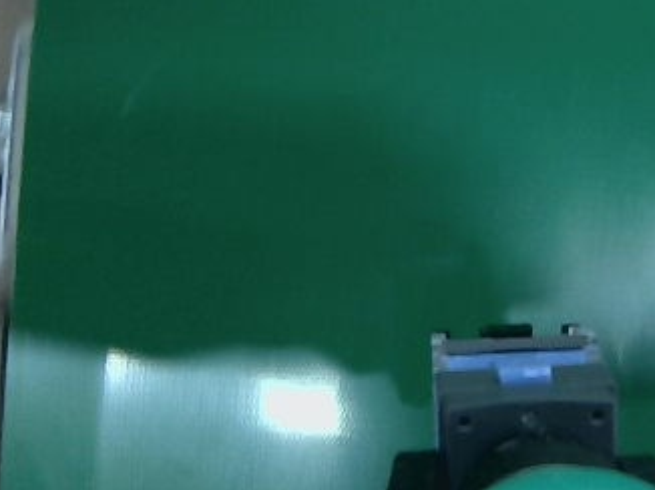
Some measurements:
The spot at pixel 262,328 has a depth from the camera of 20.3cm.
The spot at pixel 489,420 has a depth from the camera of 14.4cm.
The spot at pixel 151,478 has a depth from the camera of 20.7cm.
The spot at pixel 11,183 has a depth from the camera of 20.7cm.
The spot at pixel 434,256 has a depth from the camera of 20.3cm.
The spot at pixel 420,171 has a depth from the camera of 20.0cm.
